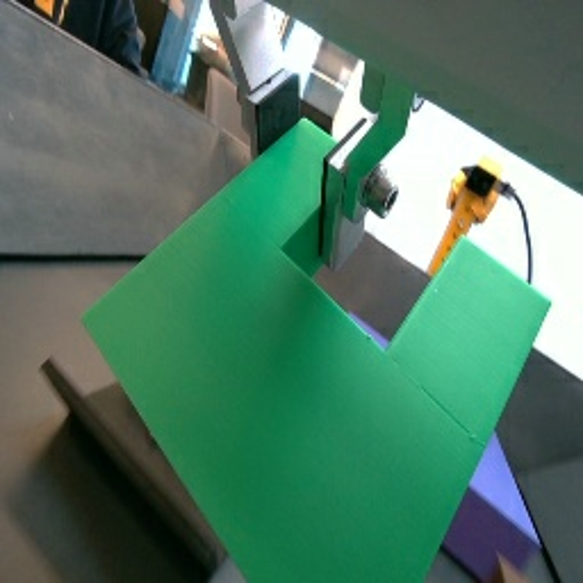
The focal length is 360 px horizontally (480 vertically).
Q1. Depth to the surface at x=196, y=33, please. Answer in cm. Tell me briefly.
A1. 300.4 cm from the camera.

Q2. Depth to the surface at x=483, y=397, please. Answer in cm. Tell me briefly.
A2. 9.2 cm from the camera.

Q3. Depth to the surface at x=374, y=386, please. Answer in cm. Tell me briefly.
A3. 9.3 cm from the camera.

